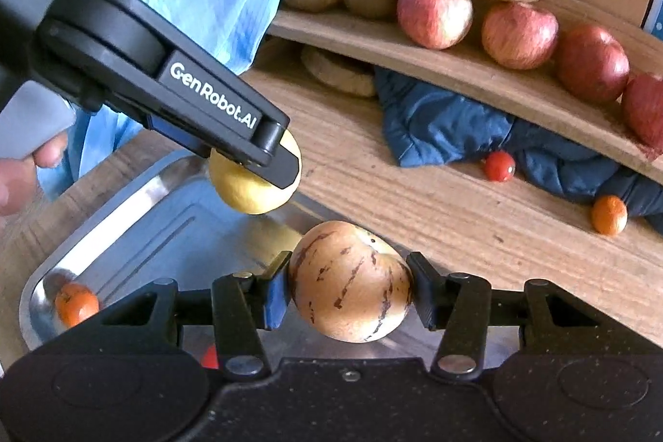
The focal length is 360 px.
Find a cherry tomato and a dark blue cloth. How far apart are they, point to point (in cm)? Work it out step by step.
Cherry tomato: at (499, 165), depth ≈ 27.2 cm
Dark blue cloth: at (432, 124), depth ≈ 28.4 cm
Gap in the image plane ≈ 6.2 cm
Depth gap = 28.4 - 27.2 = 1.2 cm
Total distance = √(gap in the image plane² + depth gap²) = √(6.2² + 1.2²) = 6.3 cm
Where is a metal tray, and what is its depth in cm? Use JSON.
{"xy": [168, 225], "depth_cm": 23.0}
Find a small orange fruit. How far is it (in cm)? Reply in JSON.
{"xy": [609, 212], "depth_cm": 23.2}
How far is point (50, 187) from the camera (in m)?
0.290
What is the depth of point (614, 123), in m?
0.239
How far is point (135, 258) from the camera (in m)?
0.208
